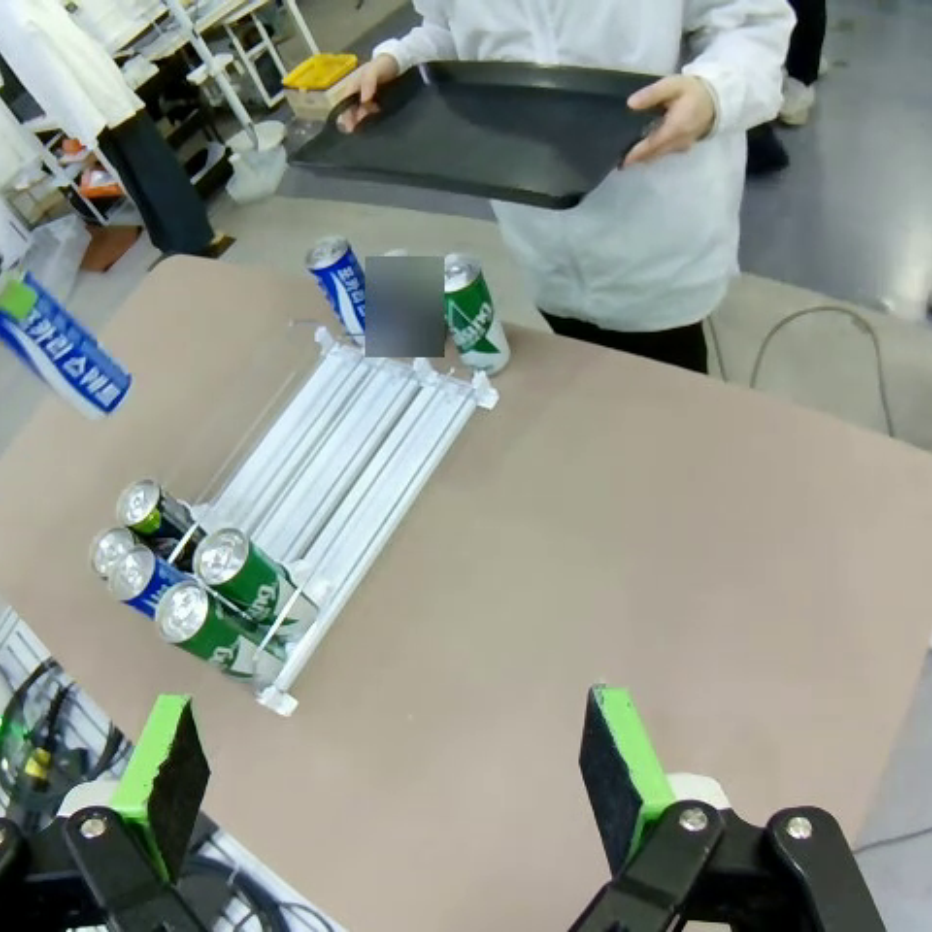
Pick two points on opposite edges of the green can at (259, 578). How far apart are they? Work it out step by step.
Actual size: about 5.0 cm
Endpoints: (235, 607), (274, 561)
Size in pixels = sqrt((274 - 235)^2 + (607 - 561)^2) = 60 px
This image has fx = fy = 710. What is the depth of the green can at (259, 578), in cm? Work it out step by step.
Distance = focal length * actual size / size in pixels = 710 * 5.0 / 60 = 59.2 cm
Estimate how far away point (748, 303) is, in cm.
174.9
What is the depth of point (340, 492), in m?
0.715
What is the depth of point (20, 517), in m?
0.909
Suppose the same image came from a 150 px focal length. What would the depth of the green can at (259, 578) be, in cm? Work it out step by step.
Distance = focal length * actual size / size in pixels = 150 * 5.0 / 60 = 12.5 cm
